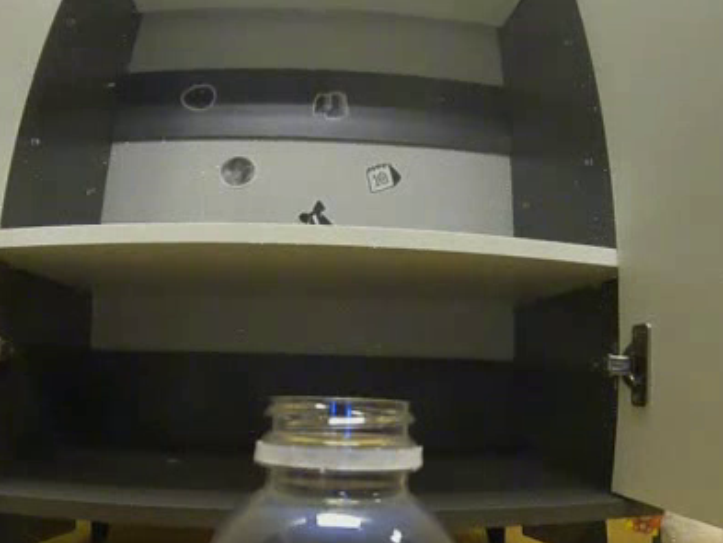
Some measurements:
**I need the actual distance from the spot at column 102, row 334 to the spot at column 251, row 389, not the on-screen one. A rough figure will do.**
approx 7 inches

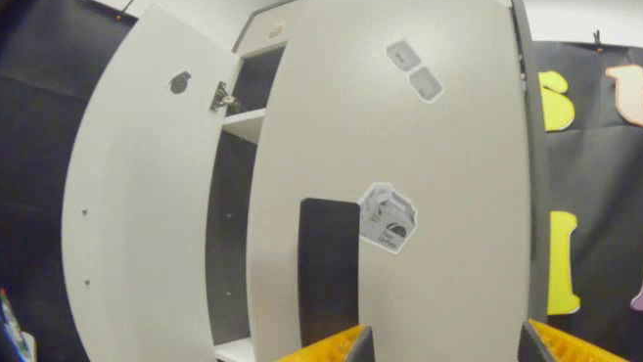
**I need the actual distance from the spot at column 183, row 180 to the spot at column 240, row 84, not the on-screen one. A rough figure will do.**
approx 9 inches

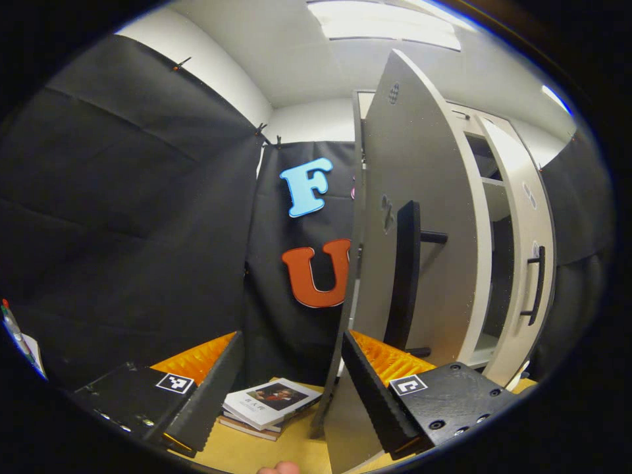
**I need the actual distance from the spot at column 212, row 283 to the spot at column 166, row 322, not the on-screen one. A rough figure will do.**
approx 11 inches

